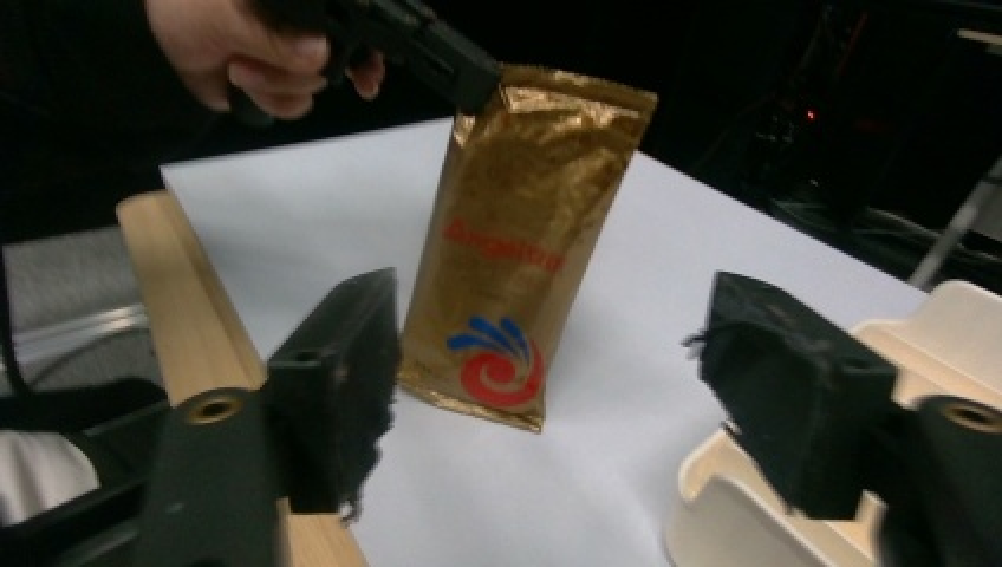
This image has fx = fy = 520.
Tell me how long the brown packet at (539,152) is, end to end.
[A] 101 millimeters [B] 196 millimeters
B

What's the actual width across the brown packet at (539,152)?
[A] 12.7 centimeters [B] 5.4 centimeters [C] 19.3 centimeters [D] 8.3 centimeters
D

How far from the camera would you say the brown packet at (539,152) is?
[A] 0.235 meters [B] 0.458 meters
A

